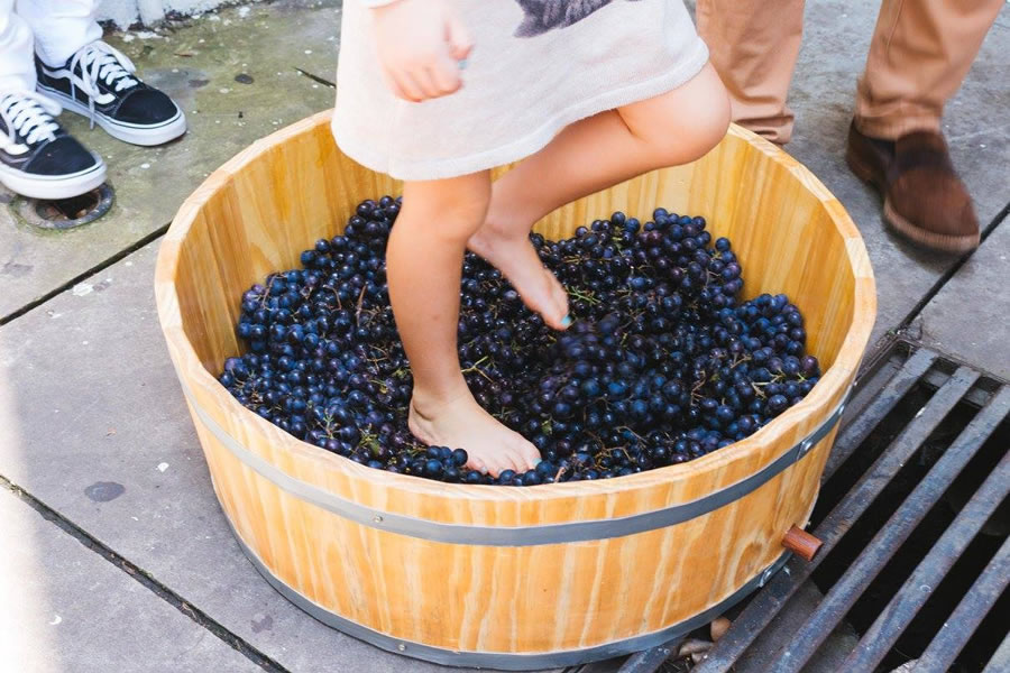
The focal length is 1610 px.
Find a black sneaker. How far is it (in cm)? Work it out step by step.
Pixel: (112, 95)
Edge pixels: (36, 57), (184, 132)
Size in pixels = √((184 - 36)² + (132 - 57)²) = 166 px
True size ≈ 25.4 cm
Distance from the camera = focal length × true size / size in pixels = 1610 × 25.4 / 166 = 246.3 cm
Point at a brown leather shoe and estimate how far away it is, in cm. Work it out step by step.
Pixel: (917, 189)
Edge pixels: (853, 123), (974, 248)
Size in pixels = √((974 - 853)² + (248 - 123)²) = 174 px
True size ≈ 25.1 cm
Distance from the camera = focal length × true size / size in pixels = 1610 × 25.1 / 174 = 232.2 cm
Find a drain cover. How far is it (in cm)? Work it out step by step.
Pixel: (66, 209)
Edge pixels: (21, 217), (111, 202)
Size in pixels = √((111 - 21)² + (217 - 202)²) = 91 px
True size ≈ 13.3 cm
Distance from the camera = focal length × true size / size in pixels = 1610 × 13.3 / 91 = 235.3 cm
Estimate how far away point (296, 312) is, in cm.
207.7
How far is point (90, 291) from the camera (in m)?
2.21
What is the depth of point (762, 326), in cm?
205.2
